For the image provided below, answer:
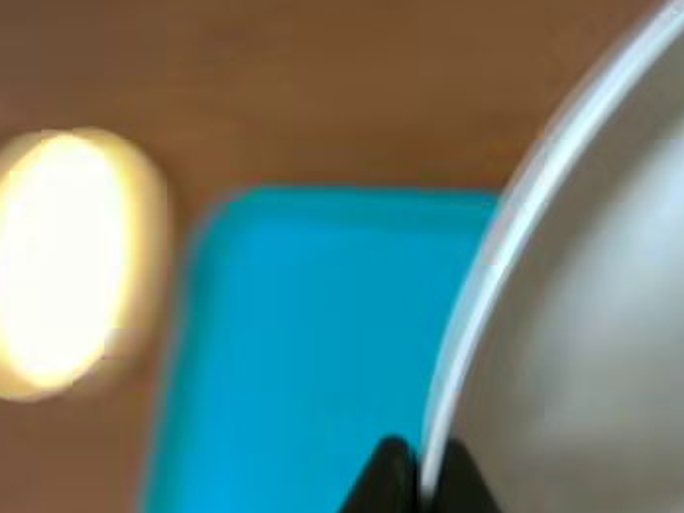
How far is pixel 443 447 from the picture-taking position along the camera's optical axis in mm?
87

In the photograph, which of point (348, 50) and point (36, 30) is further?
point (36, 30)

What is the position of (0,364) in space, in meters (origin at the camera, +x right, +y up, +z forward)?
(-0.251, -0.080, 0.510)

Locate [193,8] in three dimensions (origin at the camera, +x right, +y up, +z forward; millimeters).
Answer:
(-100, 170, 449)

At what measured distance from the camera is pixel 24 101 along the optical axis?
21.83 inches

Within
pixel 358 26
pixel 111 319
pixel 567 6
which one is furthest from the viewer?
pixel 111 319

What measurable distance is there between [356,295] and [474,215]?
76 millimetres

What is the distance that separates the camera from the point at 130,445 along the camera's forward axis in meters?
0.417

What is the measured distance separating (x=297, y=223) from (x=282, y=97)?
0.081m

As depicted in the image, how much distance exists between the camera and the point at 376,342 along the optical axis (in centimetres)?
32.2

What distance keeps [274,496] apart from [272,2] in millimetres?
292

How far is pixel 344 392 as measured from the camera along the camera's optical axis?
328mm

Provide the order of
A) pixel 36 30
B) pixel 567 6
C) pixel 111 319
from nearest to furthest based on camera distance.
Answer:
pixel 567 6, pixel 111 319, pixel 36 30

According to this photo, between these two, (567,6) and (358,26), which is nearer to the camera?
(567,6)

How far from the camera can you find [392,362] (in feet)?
1.033

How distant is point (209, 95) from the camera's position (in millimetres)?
425

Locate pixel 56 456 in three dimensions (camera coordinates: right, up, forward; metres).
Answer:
(-0.191, -0.135, 0.460)

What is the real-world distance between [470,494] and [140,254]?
396 millimetres

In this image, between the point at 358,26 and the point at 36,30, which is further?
the point at 36,30

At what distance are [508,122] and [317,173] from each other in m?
0.114

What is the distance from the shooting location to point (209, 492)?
14.66 inches

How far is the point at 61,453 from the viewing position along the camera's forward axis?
1.498 feet

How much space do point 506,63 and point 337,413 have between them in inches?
7.65
